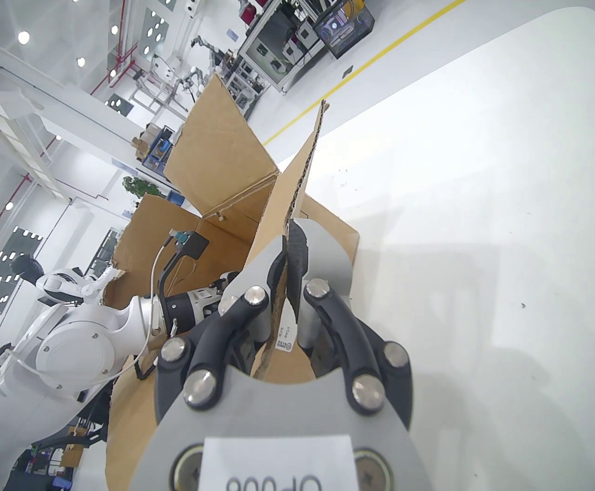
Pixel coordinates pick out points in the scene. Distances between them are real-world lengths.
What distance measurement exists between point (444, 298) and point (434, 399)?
93 millimetres

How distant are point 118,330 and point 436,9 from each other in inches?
100.29

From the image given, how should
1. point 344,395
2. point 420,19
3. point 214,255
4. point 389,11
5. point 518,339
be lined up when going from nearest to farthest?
1. point 344,395
2. point 518,339
3. point 214,255
4. point 420,19
5. point 389,11

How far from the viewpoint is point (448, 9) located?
4.516ft

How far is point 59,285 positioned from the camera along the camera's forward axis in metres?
1.560

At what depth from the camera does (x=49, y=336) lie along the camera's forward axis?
8.86 inches

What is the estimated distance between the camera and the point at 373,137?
41.6cm

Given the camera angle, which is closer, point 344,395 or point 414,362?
point 344,395

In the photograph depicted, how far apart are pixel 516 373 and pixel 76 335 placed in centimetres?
42.6

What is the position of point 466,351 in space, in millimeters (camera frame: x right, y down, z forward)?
(155, 102, 186)

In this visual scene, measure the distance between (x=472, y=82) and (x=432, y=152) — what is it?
0.121 m

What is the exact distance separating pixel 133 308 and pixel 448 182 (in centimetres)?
43.2

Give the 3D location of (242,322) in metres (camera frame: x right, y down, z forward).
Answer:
(-0.017, 0.030, 0.077)

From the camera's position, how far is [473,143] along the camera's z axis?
10.20 inches

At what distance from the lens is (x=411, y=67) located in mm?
1421

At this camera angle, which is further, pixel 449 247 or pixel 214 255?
pixel 214 255

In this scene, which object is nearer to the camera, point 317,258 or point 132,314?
point 317,258

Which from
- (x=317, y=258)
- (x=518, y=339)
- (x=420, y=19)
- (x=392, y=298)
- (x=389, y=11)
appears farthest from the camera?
(x=389, y=11)

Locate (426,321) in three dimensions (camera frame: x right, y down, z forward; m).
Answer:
(0.138, 0.087, 0.221)

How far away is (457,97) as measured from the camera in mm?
304

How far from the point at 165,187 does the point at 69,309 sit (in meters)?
7.017

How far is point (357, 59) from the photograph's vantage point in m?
2.092

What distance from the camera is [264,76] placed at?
10.911 feet
